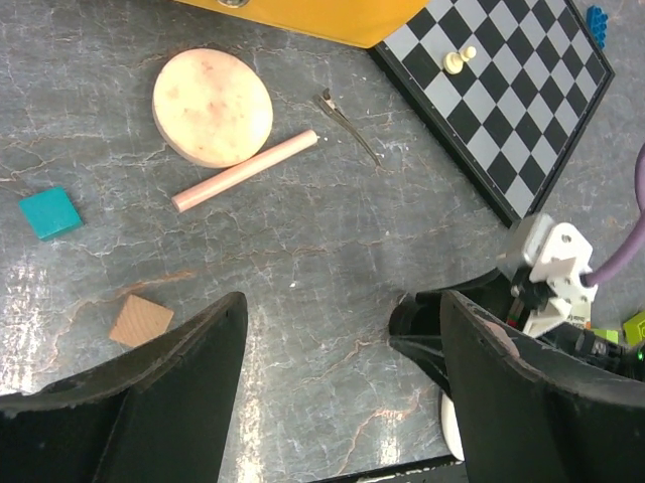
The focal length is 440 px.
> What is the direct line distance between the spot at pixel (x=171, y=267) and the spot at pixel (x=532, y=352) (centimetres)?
28.0 centimetres
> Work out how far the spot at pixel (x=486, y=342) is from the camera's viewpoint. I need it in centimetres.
9.4 centimetres
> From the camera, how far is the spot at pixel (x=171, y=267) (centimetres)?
32.2 centimetres
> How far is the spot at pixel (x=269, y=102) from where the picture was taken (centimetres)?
35.2 centimetres
